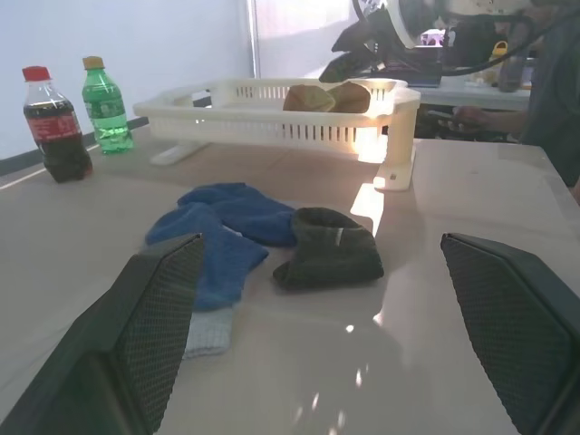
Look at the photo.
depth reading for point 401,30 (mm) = 416
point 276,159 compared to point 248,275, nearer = point 248,275
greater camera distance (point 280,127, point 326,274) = point 280,127
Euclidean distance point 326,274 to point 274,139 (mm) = 215
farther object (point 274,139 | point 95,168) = point 95,168
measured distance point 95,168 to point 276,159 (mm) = 310
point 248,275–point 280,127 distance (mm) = 201
